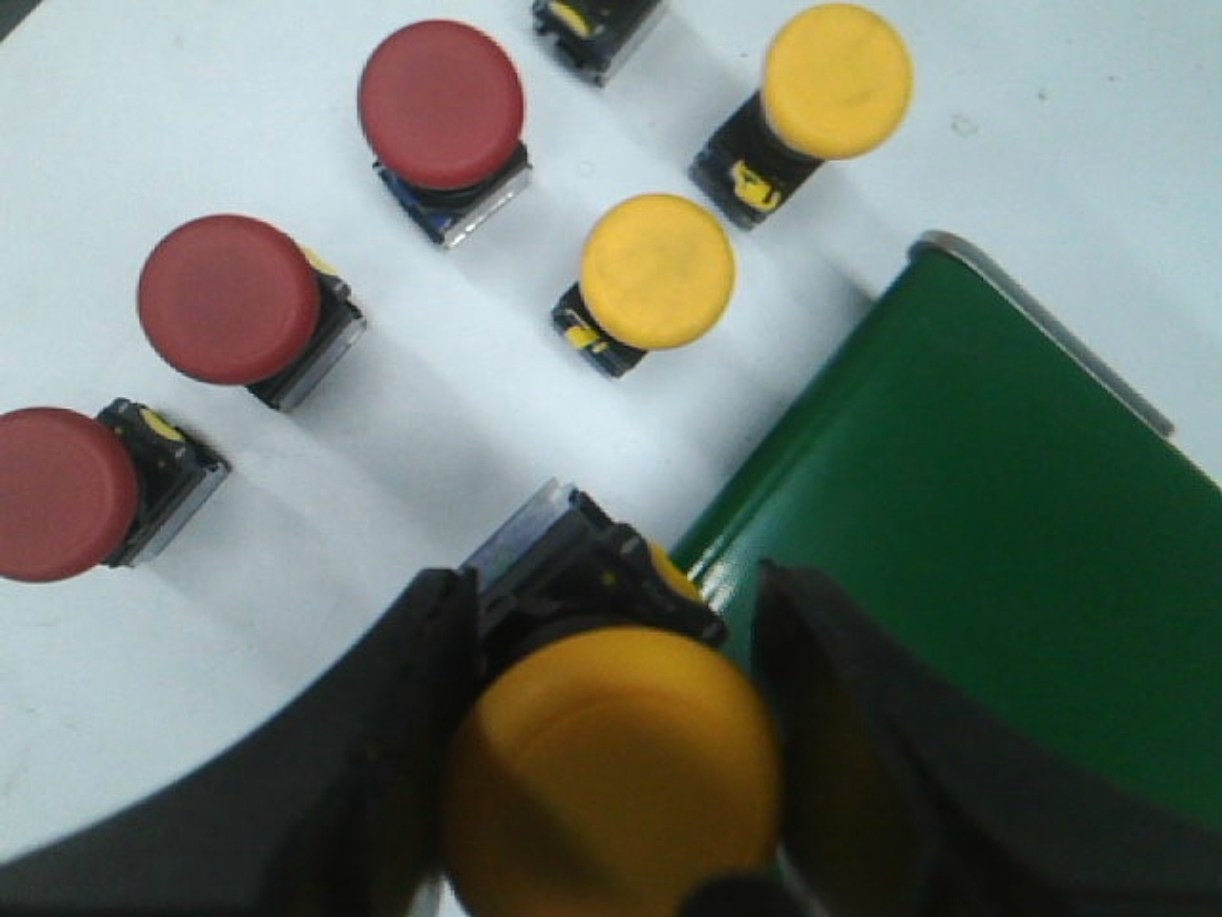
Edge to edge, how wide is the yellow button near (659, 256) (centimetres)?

3.7 cm

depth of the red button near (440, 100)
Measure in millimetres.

217 mm

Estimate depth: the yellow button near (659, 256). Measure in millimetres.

226 mm

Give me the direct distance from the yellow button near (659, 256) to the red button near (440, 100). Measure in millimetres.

62 mm

